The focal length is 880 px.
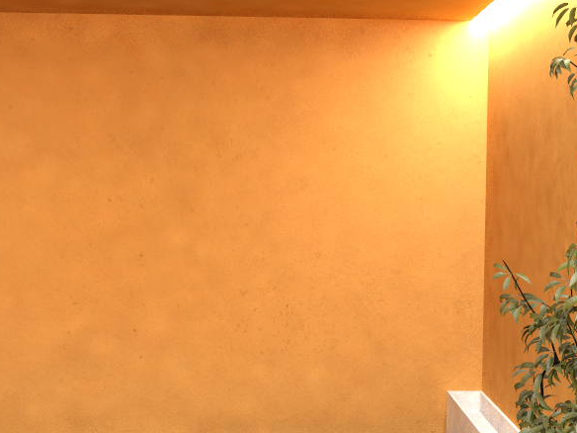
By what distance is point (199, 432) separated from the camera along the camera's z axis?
616cm

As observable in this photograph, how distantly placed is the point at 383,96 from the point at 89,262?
2346 millimetres

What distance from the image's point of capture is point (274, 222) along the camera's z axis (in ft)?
20.1

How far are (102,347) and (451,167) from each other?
274 cm

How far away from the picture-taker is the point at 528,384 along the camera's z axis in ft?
16.4

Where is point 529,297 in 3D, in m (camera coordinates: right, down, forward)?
(0.96, 0.32, 3.44)

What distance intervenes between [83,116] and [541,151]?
3106 millimetres

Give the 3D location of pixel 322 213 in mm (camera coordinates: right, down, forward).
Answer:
(239, -24, 6116)

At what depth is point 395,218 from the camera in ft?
20.1

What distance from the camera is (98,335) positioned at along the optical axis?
6137 millimetres

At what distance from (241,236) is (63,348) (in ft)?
4.78

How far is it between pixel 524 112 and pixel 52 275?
3.34m

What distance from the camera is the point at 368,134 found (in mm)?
6097

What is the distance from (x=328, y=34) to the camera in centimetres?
607

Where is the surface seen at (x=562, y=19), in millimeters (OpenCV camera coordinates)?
(1403, -1009, 4449)

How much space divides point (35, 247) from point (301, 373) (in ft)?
6.71

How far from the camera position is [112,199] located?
20.0ft

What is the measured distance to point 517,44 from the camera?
533 cm
